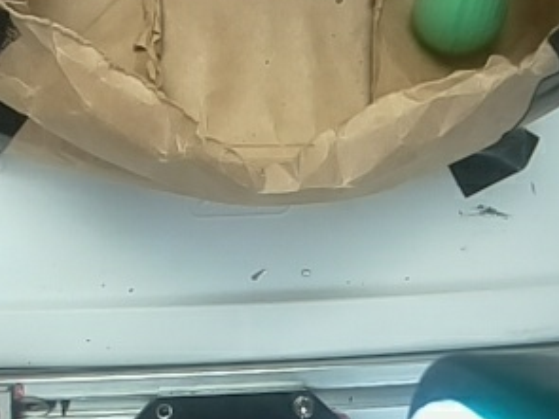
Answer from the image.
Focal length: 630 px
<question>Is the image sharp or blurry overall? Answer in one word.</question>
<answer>Blurry</answer>
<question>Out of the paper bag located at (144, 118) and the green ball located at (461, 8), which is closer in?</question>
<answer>Going with the paper bag.</answer>
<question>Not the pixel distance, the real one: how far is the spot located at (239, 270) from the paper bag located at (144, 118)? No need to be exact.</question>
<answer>Straight line: 13cm.</answer>
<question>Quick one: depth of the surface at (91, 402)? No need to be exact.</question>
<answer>29cm, roughly.</answer>
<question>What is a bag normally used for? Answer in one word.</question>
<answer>Carrying</answer>
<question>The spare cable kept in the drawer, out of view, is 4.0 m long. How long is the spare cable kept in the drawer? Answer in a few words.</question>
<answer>4.0 m long</answer>
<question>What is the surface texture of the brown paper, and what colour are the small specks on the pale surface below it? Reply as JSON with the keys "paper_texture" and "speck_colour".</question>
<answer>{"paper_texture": "wrinkled", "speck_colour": "dark"}</answer>
